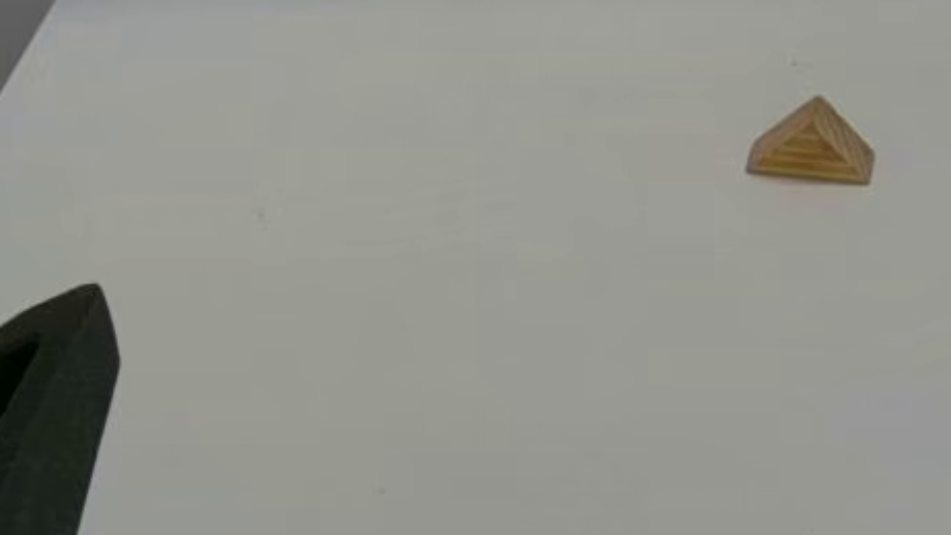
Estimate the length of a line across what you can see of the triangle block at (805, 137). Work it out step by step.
Physical size ~ 3.9 cm
Endpoints: (765, 133), (865, 143)
Apparent size = sqrt((865 - 765)**2 + (143 - 133)**2) = 100 px
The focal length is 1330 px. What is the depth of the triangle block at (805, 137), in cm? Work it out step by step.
Distance = focal length * physical size / apparent size = 1330 * 3.9 / 100 = 51.9 cm
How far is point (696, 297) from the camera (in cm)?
46.8
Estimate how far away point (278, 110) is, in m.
0.59
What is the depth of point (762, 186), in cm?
52.2
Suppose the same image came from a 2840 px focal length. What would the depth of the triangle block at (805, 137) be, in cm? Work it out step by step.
Distance = focal length * physical size / apparent size = 2840 * 3.9 / 100 = 110.8 cm
